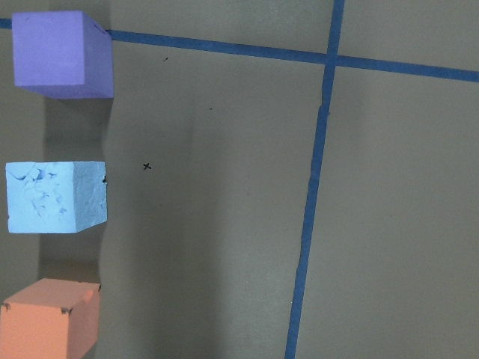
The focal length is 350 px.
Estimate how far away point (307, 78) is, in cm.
33.4
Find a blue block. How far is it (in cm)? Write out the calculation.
Location: (54, 197)
Edges: (56, 162), (56, 232)
Size in pixels = 232 - 162 = 70 px
Actual size ≈ 5.9 cm
Depth = focal length * actual size / size in pixels = 350 * 5.9 / 70 = 29.5 cm
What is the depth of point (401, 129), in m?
0.334
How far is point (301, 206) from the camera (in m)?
0.341
